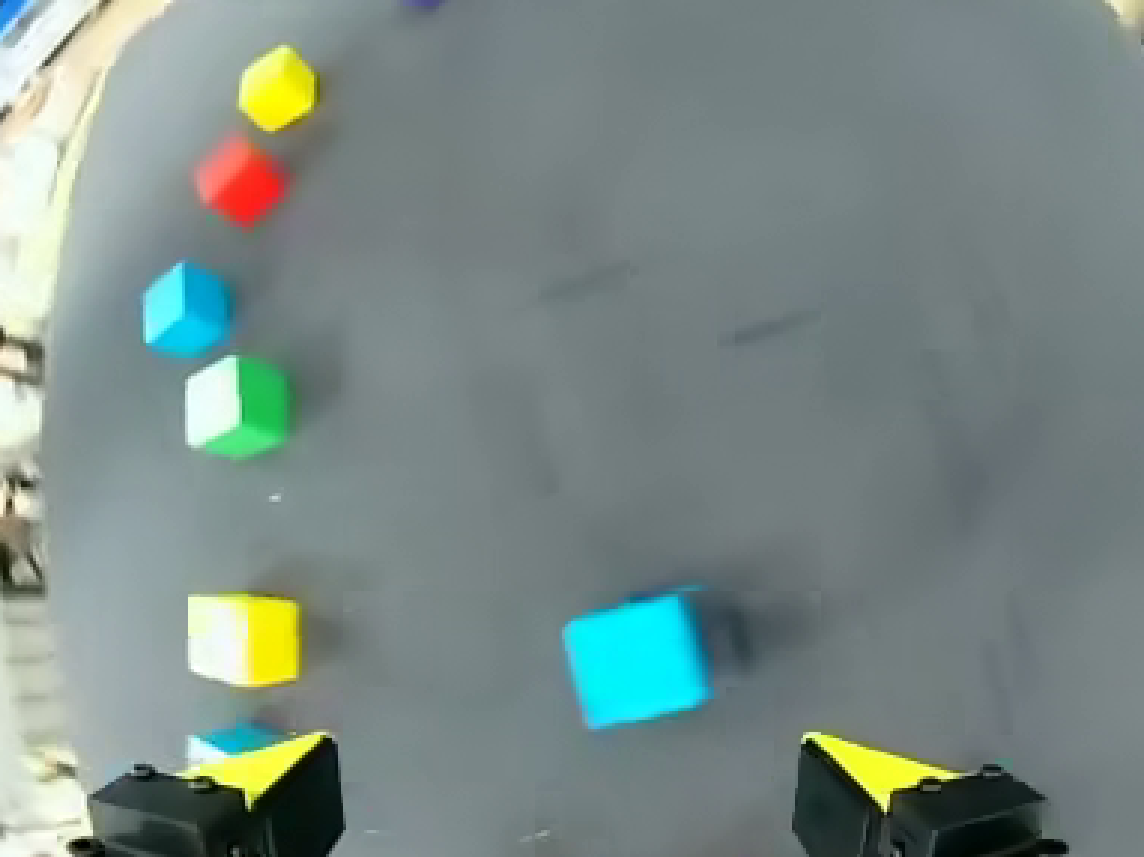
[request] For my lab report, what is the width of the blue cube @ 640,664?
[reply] 3.5 centimeters
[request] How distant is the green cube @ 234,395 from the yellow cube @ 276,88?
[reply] 17.0 centimeters
